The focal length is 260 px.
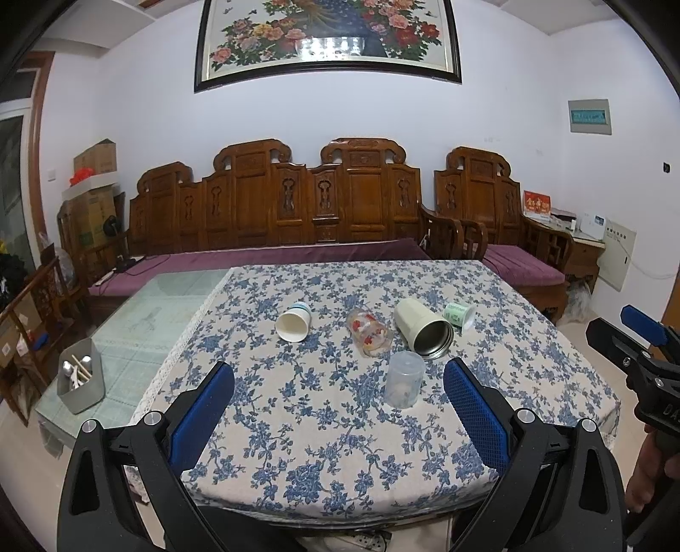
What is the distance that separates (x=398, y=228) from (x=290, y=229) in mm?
664

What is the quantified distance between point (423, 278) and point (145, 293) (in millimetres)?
998

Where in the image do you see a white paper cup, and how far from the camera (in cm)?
(292,322), 54.2 cm

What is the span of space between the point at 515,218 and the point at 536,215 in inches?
8.37

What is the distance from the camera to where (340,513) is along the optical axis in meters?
0.240

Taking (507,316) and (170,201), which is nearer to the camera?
(507,316)

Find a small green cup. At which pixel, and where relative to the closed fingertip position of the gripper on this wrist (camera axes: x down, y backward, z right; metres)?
(460,315), offset (0.027, -0.421, 0.277)

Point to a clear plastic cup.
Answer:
(404, 379)

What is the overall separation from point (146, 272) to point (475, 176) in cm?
216.7

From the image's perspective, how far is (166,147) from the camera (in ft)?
4.485

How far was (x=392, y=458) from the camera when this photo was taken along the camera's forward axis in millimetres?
304

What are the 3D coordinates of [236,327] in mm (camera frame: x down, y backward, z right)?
(94, -595, -251)

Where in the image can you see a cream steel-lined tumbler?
(422,327)

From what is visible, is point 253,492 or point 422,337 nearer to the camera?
point 253,492

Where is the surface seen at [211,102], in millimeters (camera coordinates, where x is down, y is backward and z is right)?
(-1250, -1269, -866)

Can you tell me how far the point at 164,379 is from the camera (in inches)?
16.66

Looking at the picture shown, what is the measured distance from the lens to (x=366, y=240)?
1573mm

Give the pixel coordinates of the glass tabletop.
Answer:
(140,322)

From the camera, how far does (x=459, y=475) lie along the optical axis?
26.3 cm

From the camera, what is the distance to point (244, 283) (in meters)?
0.799

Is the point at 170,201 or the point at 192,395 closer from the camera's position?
the point at 192,395

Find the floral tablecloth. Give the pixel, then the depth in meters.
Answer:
(323,425), 0.363 meters

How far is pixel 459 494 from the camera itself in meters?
0.248
